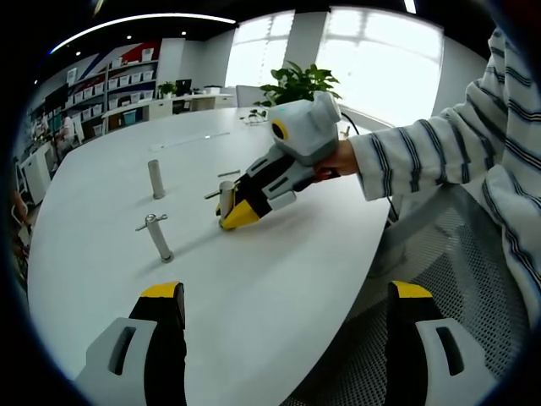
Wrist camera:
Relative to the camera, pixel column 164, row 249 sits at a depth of 16.7 centimetres.
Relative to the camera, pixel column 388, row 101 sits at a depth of 172.8 centimetres.
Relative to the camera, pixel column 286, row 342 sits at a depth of 13.6 centimetres.
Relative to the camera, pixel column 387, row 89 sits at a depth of 165.0 centimetres.
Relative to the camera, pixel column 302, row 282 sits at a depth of 19.5 centimetres.
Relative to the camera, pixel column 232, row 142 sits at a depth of 52.1 centimetres.
